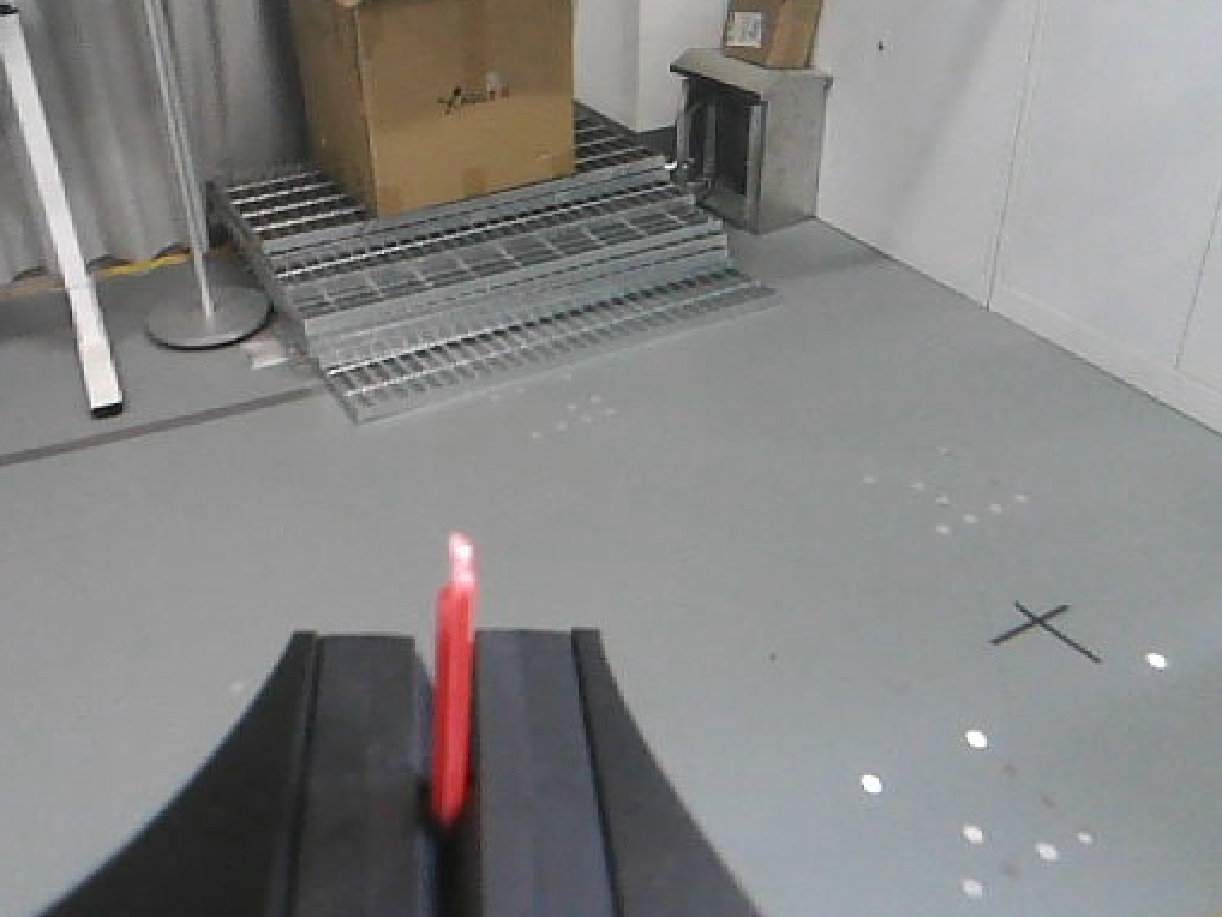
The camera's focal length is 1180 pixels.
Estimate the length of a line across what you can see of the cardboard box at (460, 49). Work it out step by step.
Real span ≈ 60.8 cm
Edge pixels: (304, 87), (570, 23)
Span in the image = √((570 - 304)² + (87 - 23)²) = 274 px
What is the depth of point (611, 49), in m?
3.14
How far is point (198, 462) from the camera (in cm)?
209.6
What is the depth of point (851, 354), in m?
2.27
